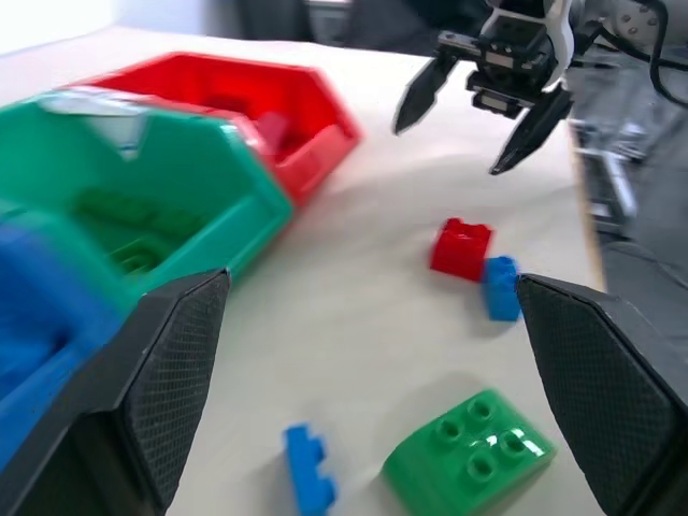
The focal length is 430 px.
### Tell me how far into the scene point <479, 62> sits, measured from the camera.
29.5 cm.

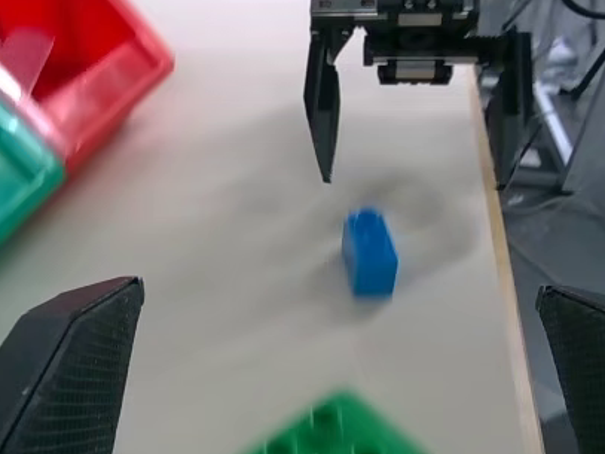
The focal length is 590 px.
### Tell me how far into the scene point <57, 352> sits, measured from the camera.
6.7 cm.

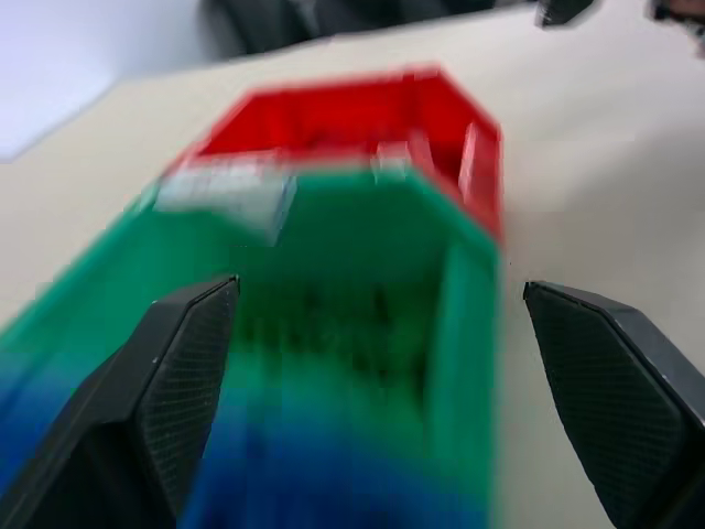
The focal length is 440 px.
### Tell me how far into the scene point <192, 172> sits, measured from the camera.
22.1 cm.

